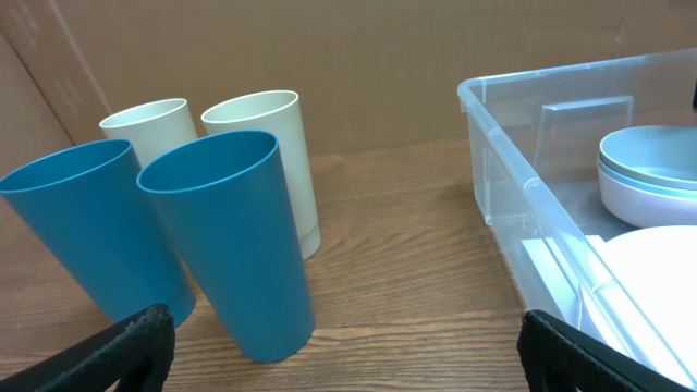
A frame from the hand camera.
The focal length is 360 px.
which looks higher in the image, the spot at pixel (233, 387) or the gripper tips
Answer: the gripper tips
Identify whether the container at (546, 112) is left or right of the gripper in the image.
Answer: right
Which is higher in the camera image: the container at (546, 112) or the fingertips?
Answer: the container at (546, 112)
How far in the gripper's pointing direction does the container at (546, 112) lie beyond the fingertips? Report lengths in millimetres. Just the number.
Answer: 314
